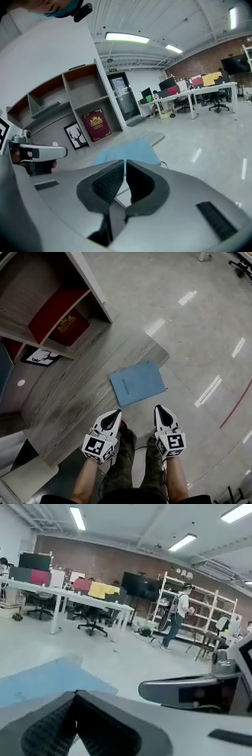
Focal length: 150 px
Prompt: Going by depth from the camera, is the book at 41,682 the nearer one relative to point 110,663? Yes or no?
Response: Yes

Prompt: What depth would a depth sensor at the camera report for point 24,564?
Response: About 76 inches

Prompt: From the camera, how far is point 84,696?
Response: About 4 inches

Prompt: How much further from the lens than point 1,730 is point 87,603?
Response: About 85 inches

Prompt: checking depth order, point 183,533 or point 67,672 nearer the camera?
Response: Point 67,672

